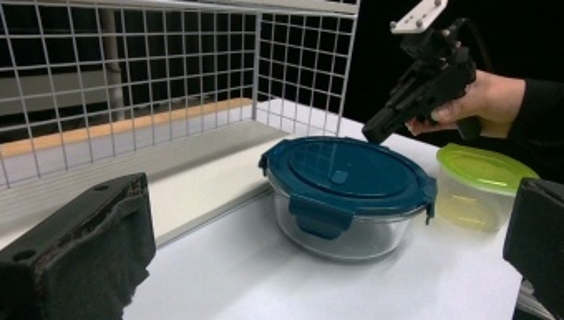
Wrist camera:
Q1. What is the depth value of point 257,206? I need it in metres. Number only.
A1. 0.377

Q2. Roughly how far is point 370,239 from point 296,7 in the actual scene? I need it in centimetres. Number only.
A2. 22.3

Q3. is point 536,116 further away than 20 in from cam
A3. nope

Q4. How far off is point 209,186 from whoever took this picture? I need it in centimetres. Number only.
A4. 37.8

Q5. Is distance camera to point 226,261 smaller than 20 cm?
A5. nope

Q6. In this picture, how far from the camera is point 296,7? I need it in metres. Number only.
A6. 0.338

